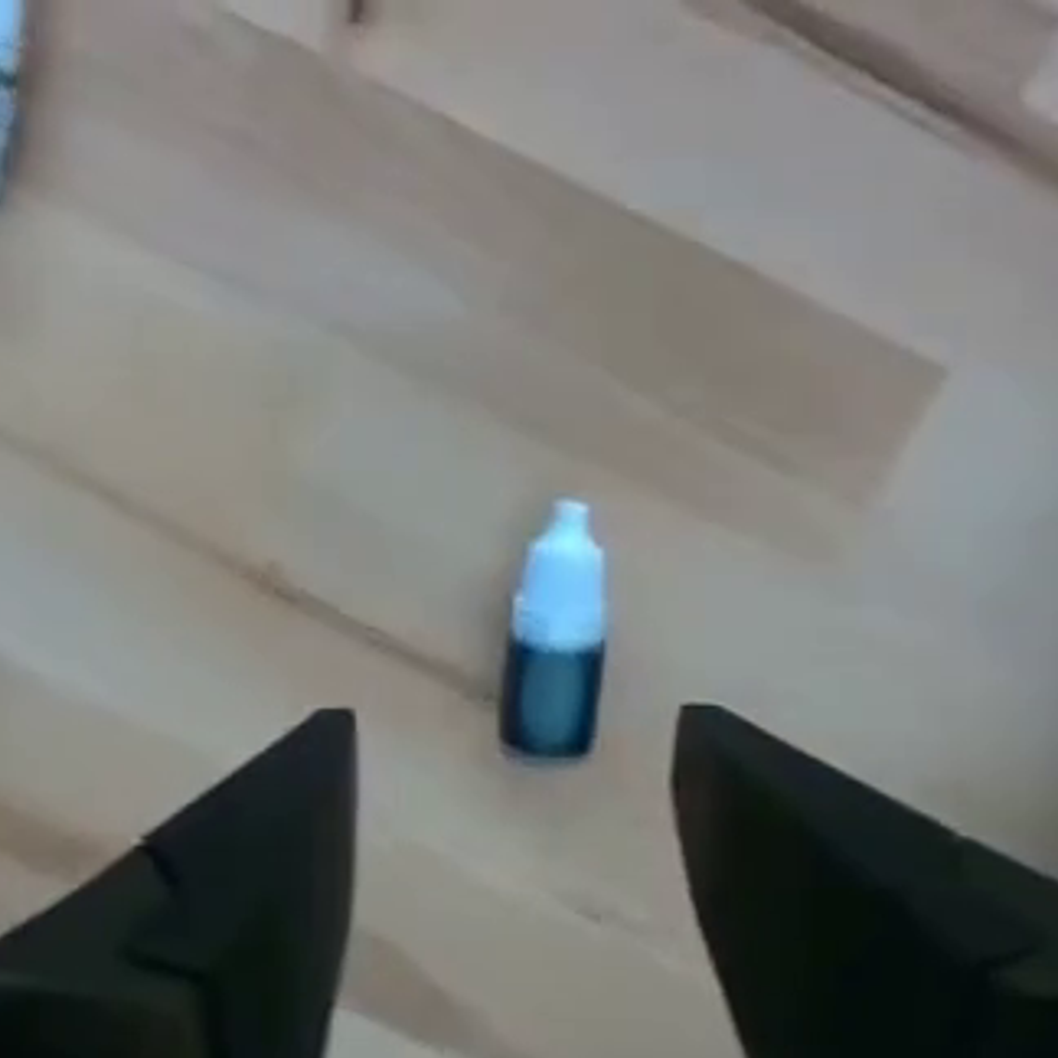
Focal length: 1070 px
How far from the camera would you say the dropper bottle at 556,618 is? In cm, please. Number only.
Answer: 19.6
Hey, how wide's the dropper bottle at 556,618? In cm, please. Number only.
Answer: 1.7
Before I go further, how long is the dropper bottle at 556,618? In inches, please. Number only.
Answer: 1.9
